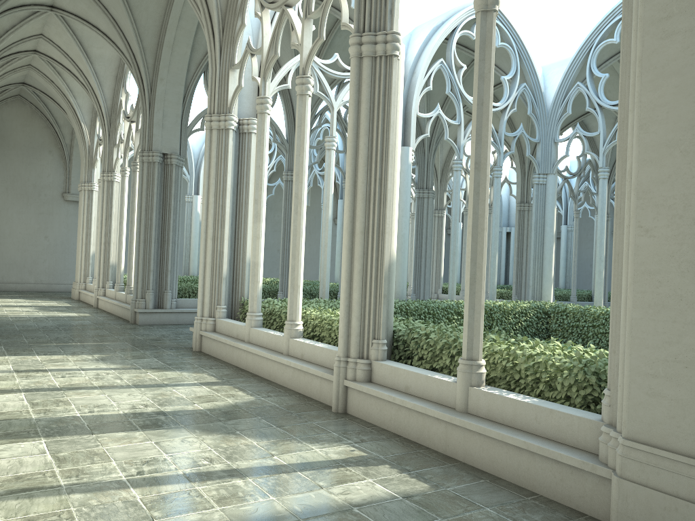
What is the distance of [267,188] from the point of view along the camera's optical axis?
29854 millimetres

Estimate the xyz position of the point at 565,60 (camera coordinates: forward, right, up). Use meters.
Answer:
(16.45, 5.96, 5.46)

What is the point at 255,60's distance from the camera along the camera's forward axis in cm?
955

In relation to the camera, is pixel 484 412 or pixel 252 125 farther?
pixel 252 125

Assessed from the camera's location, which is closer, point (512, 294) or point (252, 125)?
point (252, 125)

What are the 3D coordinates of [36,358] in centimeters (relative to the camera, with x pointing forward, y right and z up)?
(891, -459, -145)

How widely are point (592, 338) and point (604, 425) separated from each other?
9.26m

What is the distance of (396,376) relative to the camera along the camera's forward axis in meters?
5.97

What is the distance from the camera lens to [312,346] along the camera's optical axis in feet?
24.3

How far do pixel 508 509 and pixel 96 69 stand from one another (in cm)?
1704

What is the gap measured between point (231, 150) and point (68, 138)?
56.8ft

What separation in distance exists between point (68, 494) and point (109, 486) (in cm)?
26

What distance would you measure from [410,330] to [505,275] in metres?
27.8

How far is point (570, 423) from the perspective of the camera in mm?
4270

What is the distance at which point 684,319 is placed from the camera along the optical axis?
11.2ft

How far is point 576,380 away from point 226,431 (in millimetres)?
3080

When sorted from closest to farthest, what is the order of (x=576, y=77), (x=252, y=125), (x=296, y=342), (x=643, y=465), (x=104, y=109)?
(x=643, y=465) → (x=296, y=342) → (x=252, y=125) → (x=576, y=77) → (x=104, y=109)

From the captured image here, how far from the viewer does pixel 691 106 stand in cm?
343

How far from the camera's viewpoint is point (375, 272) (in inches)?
251

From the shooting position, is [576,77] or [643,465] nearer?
[643,465]

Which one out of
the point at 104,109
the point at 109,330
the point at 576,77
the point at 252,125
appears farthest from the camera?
the point at 104,109

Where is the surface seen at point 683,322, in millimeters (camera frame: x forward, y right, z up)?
(3419, 1906, -353)

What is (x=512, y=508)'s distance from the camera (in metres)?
4.00
